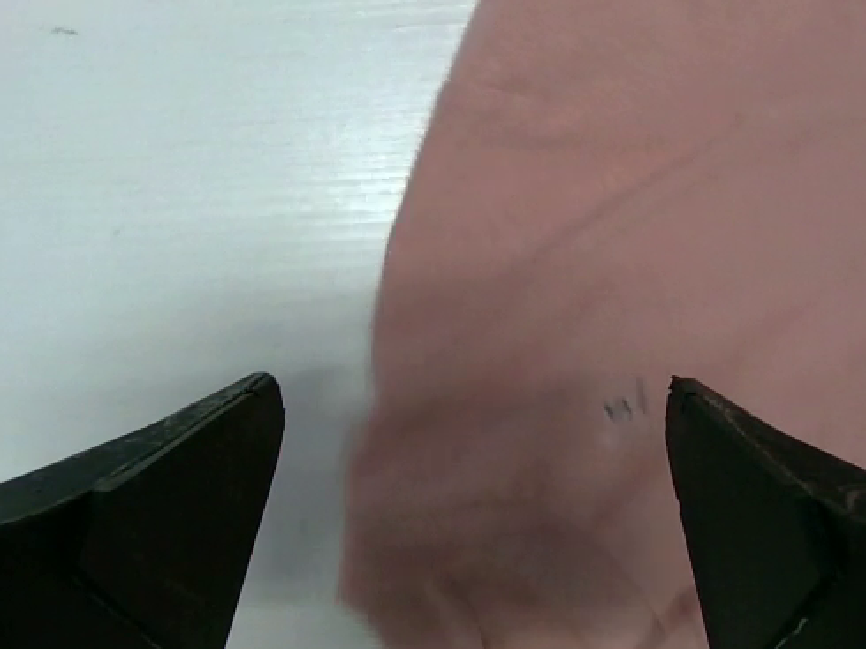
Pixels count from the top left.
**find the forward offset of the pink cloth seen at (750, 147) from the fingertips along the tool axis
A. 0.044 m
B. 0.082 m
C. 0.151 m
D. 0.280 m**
B

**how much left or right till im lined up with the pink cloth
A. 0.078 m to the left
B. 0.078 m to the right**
B

